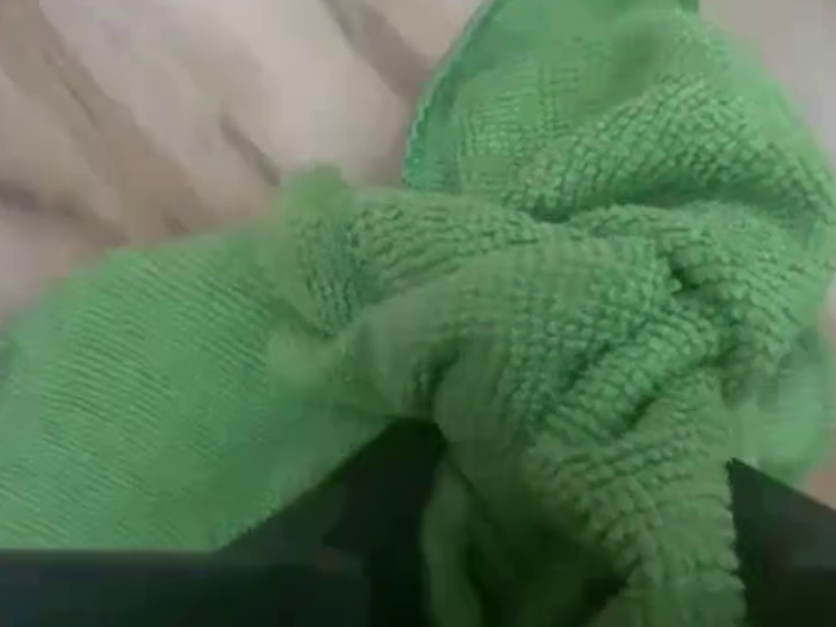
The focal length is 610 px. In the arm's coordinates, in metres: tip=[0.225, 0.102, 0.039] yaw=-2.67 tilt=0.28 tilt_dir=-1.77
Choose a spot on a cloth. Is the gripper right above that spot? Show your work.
Cloth: at (614, 418)
Spot straight below the gripper: (522, 422)
Error right in the picture ≈ 0.004 m
Error up in the picture ≈ 0.009 m
Picture right, in the arm's axes = (cos(yaw), sin(yaw)) = (cos(-2.67), sin(-2.67)) = (-0.891, -0.454)
Picture up, in the arm's axes = (-sin(yaw), cos(yaw)) = (0.454, -0.891)
Move = error right × picture right + error up × picture up = 0.004 × (-0.891, -0.454) + 0.009 × (0.454, -0.891) = (0.001, -0.010) m
New position = tip + move = (0.225, 0.102) + (0.001, -0.010) = (0.226, 0.092) m
Length of the move = √(0.001² + (-0.010)²) = 0.010 m
Lined up (within 0.02 m)? 0.010 < 0.02, so yes
